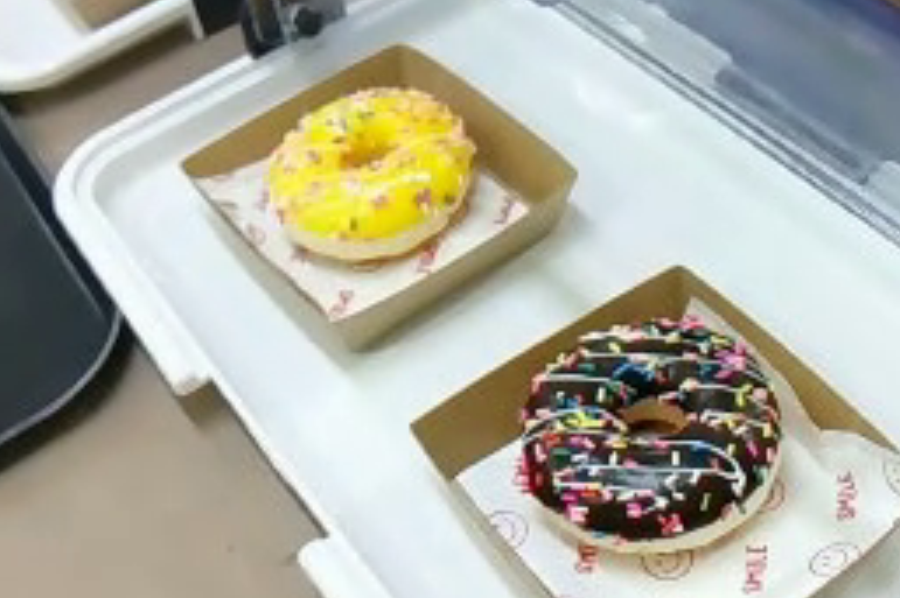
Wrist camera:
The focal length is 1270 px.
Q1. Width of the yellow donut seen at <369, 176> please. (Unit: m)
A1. 0.092

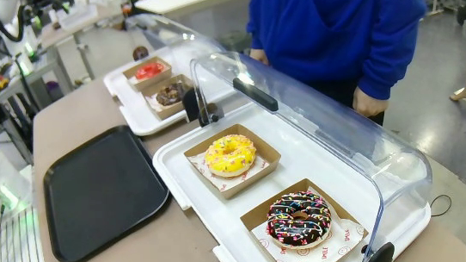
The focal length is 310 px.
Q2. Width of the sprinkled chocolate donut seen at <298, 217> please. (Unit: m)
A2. 0.089

